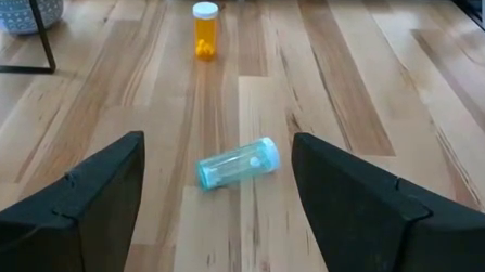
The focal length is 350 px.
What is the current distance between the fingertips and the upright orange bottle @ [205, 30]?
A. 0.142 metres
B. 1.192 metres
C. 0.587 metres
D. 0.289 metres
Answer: D. 0.289 metres
